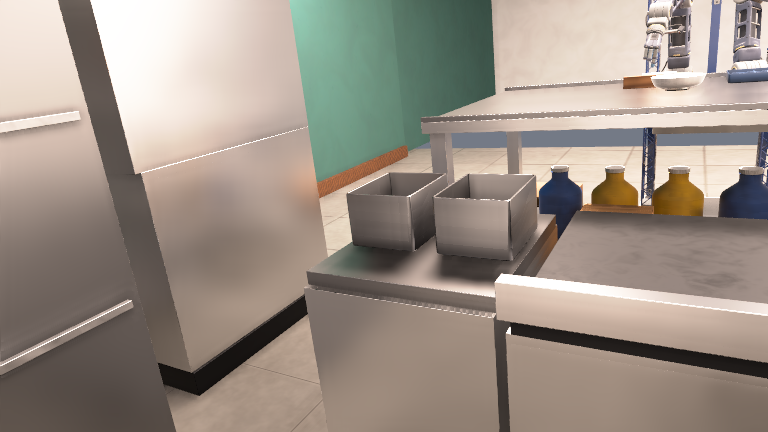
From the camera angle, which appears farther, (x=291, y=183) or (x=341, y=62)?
(x=341, y=62)

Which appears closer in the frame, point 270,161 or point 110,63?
point 110,63

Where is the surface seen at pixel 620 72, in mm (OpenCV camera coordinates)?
(3593, -2180, 7898)

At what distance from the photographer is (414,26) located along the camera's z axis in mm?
6233

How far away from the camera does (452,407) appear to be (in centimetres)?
120.3

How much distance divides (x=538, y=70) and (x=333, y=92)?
4927mm

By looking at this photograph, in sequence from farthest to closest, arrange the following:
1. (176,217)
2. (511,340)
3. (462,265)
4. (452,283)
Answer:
(176,217) → (462,265) → (452,283) → (511,340)

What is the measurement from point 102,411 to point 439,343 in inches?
32.27

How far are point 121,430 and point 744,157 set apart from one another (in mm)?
4870

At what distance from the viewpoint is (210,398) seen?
76.16 inches

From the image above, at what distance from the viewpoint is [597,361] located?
3.071 feet

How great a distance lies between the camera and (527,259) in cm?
128.2

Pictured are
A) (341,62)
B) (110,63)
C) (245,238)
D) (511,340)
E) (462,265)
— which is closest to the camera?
(511,340)

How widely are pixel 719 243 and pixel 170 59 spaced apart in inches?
68.16

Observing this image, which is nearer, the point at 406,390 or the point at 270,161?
the point at 406,390

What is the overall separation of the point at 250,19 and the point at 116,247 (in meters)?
1.22

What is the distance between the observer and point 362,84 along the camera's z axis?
5.16 m

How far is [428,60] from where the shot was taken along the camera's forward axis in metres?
6.61

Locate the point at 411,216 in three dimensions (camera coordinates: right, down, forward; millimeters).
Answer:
(71, 1, 1345)

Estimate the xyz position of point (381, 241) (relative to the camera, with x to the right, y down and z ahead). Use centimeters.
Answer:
(-0.7, 6.9, 141.2)

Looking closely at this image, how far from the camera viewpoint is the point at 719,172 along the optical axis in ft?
13.13

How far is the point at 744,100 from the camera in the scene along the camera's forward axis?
5.002ft

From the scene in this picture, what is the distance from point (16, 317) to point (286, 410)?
3.208ft
